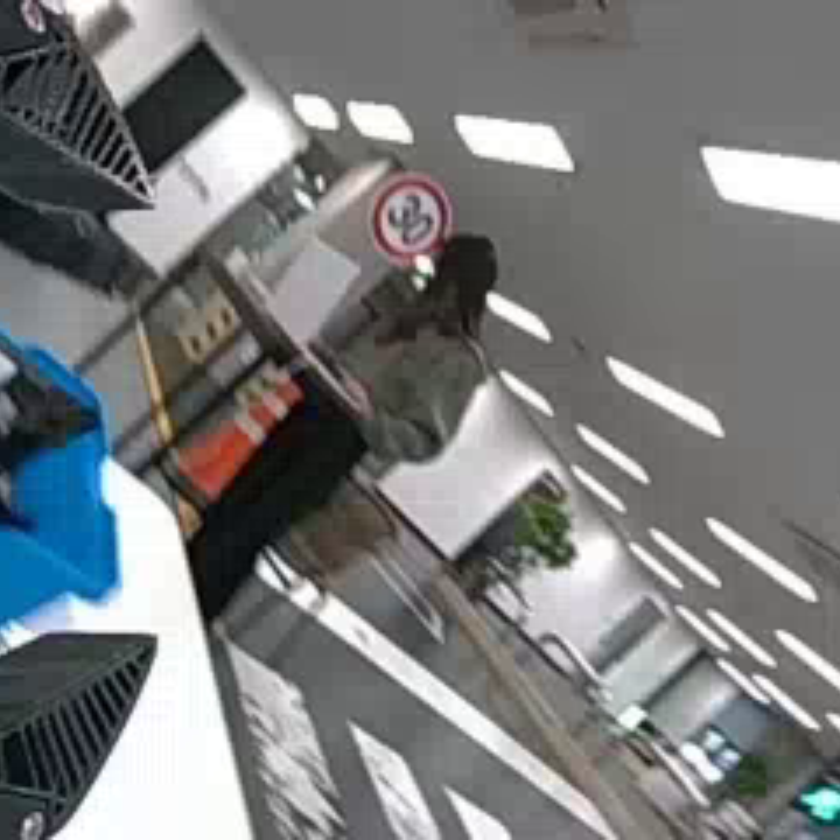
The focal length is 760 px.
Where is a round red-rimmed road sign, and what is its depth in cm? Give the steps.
Pixel: (414, 204)
Edges: (372, 236), (447, 198)
Size in the image = √((447 - 372)² + (236 - 198)²) = 84 px
Actual size ≈ 44.3 cm
Depth = focal length × actual size / size in the image = 760 × 44.3 / 84 = 400.8 cm
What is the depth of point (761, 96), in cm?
269.4
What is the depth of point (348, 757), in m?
2.938
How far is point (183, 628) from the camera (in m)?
0.674
